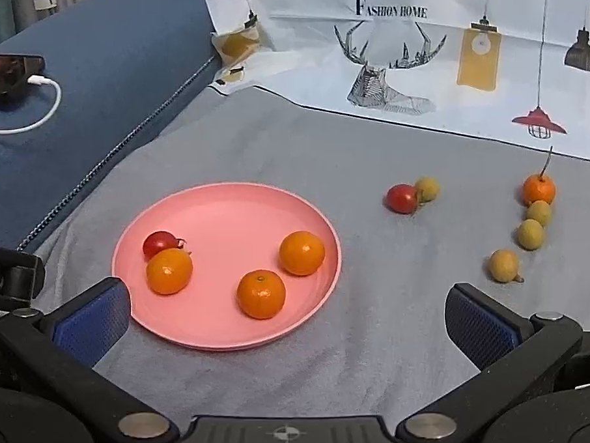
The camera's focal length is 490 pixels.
Which direction, right or left, would the red cherry tomato at x=161, y=240 need to go to end up on the other side of the orange fruit at x=262, y=290 as seen by the camera?
(A) left
(B) right
(B)
In standard image pixel coordinates, would the check x(the red cherry tomato at x=161, y=240) > x(the orange fruit at x=262, y=290) pass?
(A) yes
(B) no
(B)
Does the right side of the frame lie nearer to the small orange at x=168, y=273 than the left side does?
(A) yes
(B) no
(B)
